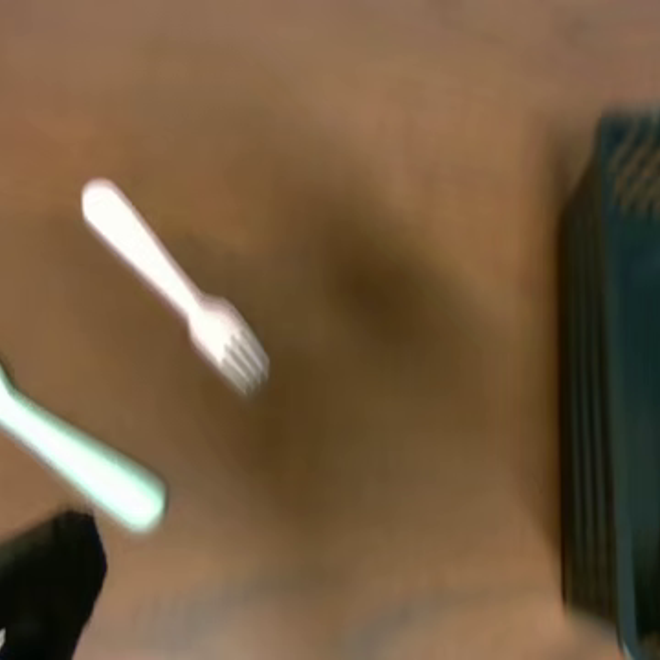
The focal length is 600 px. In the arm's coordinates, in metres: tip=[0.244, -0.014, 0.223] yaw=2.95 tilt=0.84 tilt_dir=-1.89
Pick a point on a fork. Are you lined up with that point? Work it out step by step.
Fork: pixel (226, 341)
Spot straight below the gripper: (304, 558)
Offset right in the picture ≈ -0.050 m
Offset up in the picture ≈ 0.116 m
Picture right, in the arm's axes = (cos(yaw), sin(yaw)) = (cos(2.95), sin(2.95)) = (-0.982, 0.190)
Picture up, in the arm's axes = (-sin(yaw), cos(yaw)) = (-0.190, -0.982)
Move = offset right × picture right + offset up × picture up = -0.050 × (-0.982, 0.190) + 0.116 × (-0.190, -0.982) = (0.027, -0.123) m
Target = tip + move = (0.244, -0.014) + (0.027, -0.123) = (0.271, -0.137) m
Length of the move = √(0.027² + (-0.123)²) = 0.126 m
Lined up (within 0.02 m)? 0.126 ≥ 0.02, so no
